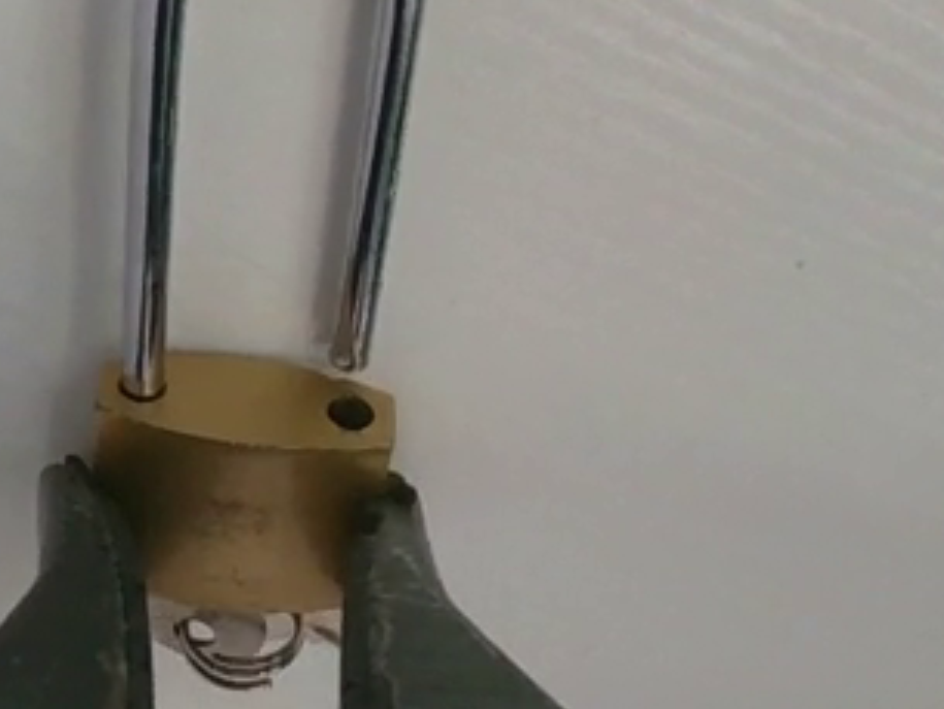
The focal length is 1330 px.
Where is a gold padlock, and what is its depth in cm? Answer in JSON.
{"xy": [239, 450], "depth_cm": 13.4}
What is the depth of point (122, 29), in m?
0.12
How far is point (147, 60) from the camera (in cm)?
11.6
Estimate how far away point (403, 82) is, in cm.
11.7
